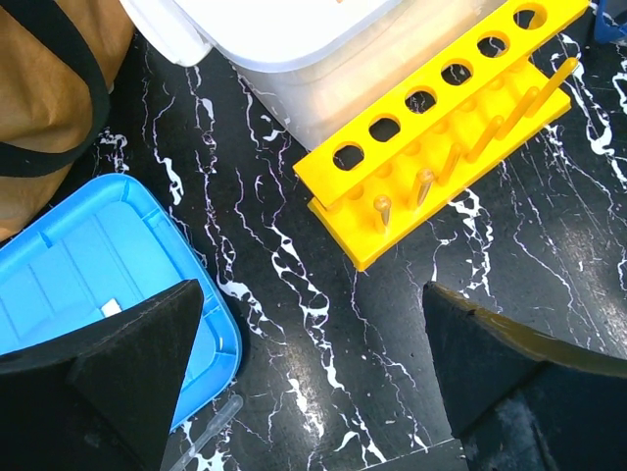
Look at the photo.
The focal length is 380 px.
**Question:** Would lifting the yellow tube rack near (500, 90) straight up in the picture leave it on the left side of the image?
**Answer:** no

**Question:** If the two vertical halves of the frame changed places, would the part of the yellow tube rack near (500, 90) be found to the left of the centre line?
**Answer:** yes

